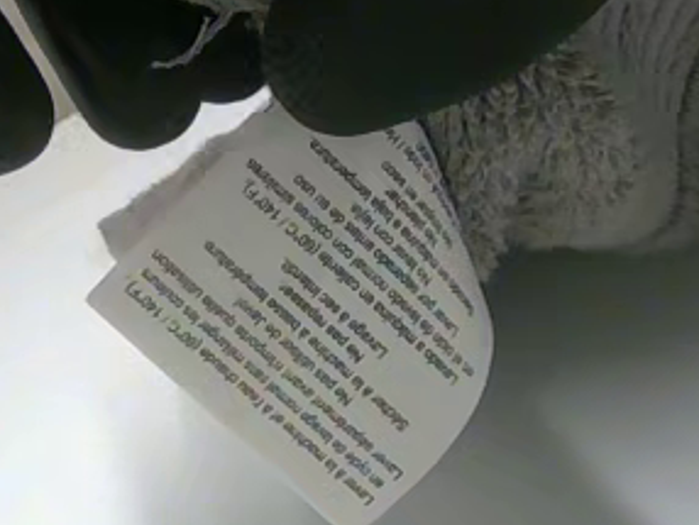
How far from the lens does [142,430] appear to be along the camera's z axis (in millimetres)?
305

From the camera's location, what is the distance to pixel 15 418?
34.9 centimetres

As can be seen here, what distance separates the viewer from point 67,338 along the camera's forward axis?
1.242 feet

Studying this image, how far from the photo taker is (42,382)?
1.184ft

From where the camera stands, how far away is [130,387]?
0.328 m

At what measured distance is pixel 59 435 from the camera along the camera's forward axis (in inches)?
12.85

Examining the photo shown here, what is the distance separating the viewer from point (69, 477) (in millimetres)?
305

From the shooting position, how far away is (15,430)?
13.52 inches
